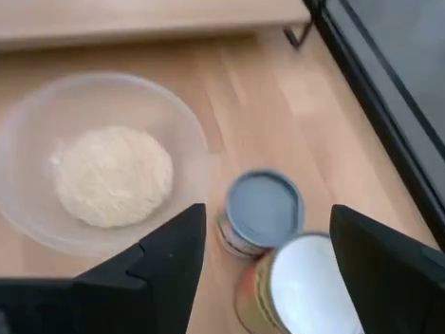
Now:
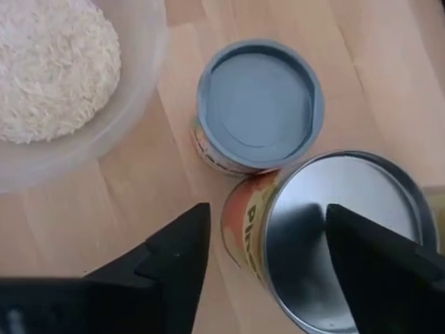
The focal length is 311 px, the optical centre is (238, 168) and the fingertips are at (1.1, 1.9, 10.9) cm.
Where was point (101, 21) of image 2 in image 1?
[163, 153]
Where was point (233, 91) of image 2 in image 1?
[248, 198]
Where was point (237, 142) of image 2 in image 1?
[249, 230]
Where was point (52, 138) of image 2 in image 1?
[125, 224]
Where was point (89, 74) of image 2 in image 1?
[152, 185]
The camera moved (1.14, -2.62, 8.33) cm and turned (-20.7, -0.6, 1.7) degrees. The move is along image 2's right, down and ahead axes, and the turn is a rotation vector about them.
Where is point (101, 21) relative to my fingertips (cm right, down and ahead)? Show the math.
Match in image 1: (163, 153)
Lens distortion: small
With the camera's turn undone = (163, 153) rotated by (20.7, 0.6, -1.7) degrees = (158, 36)
Disparity in x = 158 − 101 = 57 px
Pixels from centre = 158 − 238 = -80 px
Depth = (focal length × move right − pixels from centre × move ahead) ÷ disparity = (311 × 1.14 − (-80) × 8.33) ÷ 57 = (354.54 − (-666.4)) ÷ 57 = 1020.94 ÷ 57 = 17.9 cm
Right of the camera ≈ -8.0 cm
Down from the camera ≈ -8.6 cm
Offset = (right, down, depth) − fingertips = (-8.0, -8.6, 17.9) − (1.1, 1.9, 10.9) = (-9.1, -10.5, 7.0) cm
Would the fingertips close on that exact spot? no
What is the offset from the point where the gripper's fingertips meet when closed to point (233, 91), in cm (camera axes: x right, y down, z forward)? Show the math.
Match in image 1: (248, 198)
Lens distortion: small
With the camera's turn undone = (248, 198) rotated by (20.7, 0.6, -1.7) degrees = (251, 83)
Disparity in x = 251 − 233 = 18 px
Pixels from centre = 251 − 238 = 13 px
Depth = (focal length × move right − pixels from centre × move ahead) ÷ disparity = (311 × 1.14 − 13 × 8.33) ÷ 18 = (354.54 − 108.29) ÷ 18 = 246.25 ÷ 18 = 13.7 cm
Right of the camera = (x − centre x) × depth ÷ focal length = (233 − 238) × 13.7 ÷ 311 = -0.2 cm
Down from the camera = (y − centre y) × depth ÷ focal length = (91 − 168) × 13.7 ÷ 311 = -3.4 cm
Offset = (right, down, depth) − fingertips = (-0.2, -3.4, 13.7) − (1.1, 1.9, 10.9) = (-1.3, -5.3, 2.8) cm
Would the fingertips close on that exact spot? no
